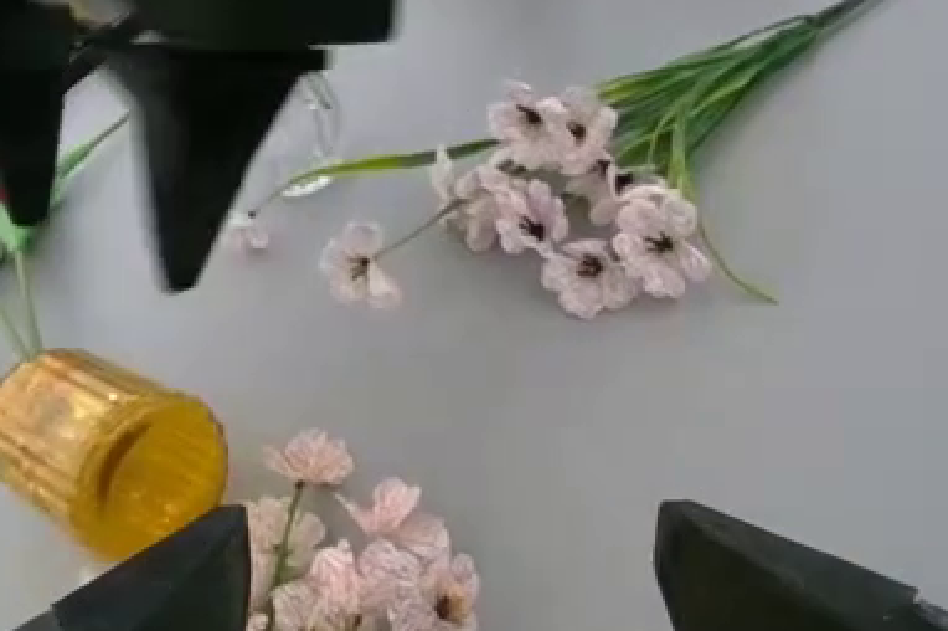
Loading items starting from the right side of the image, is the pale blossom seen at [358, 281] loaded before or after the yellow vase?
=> before
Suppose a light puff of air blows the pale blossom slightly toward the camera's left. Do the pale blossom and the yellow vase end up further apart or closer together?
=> closer together
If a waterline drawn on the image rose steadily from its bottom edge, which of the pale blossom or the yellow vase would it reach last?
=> the pale blossom
